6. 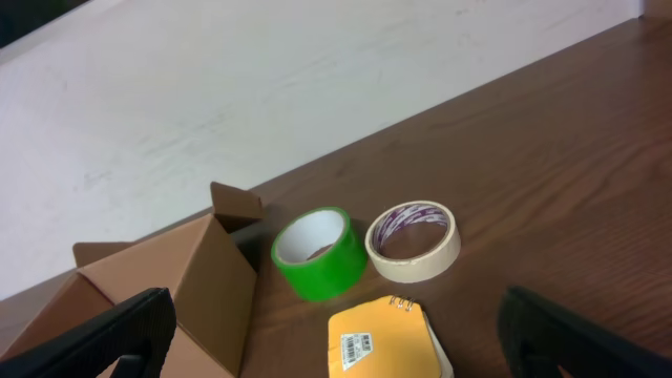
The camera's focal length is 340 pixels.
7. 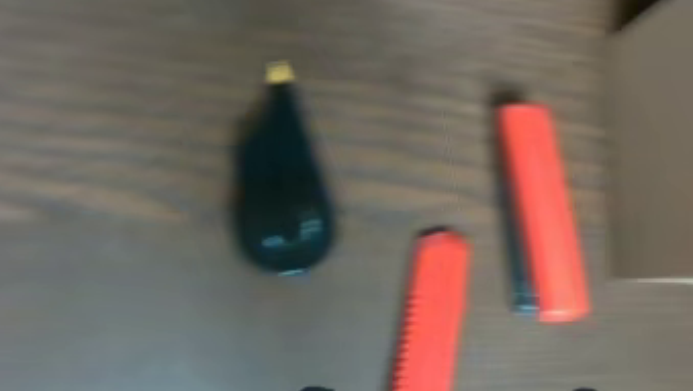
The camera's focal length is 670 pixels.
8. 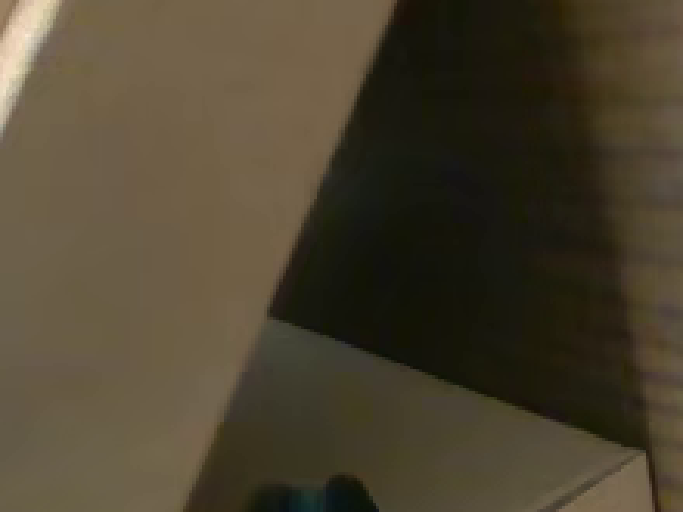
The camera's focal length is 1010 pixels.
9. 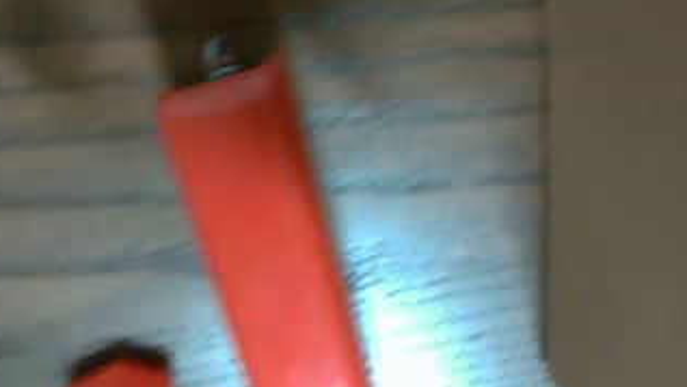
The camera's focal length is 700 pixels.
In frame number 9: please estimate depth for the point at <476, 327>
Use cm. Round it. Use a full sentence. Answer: The range from the camera to the point at <476, 327> is 16 centimetres.
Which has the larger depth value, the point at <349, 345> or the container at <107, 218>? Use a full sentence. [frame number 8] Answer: Of the point at <349, 345> and the container at <107, 218>, the one with the larger depth is the point at <349, 345>.
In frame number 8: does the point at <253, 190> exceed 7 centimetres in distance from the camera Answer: yep
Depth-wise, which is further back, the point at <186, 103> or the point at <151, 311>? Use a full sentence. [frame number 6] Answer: From the camera's viewpoint, the farther of the point at <186, 103> and the point at <151, 311> is the point at <186, 103>.
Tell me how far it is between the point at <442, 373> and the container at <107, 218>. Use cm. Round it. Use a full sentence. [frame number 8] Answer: The distance separating the point at <442, 373> and the container at <107, 218> is roughly 11 centimetres.
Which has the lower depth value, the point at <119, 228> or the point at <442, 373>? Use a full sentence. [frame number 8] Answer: Comparing how far the point at <119, 228> and the point at <442, 373> are from the camera, the nearer is the point at <119, 228>.
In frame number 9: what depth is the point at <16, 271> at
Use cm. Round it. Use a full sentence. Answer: Measured from the camera, the point at <16, 271> is 14 centimetres away.
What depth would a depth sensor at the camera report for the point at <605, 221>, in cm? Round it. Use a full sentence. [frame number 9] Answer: The estimated depth of the point at <605, 221> from the camera is 13 centimetres.
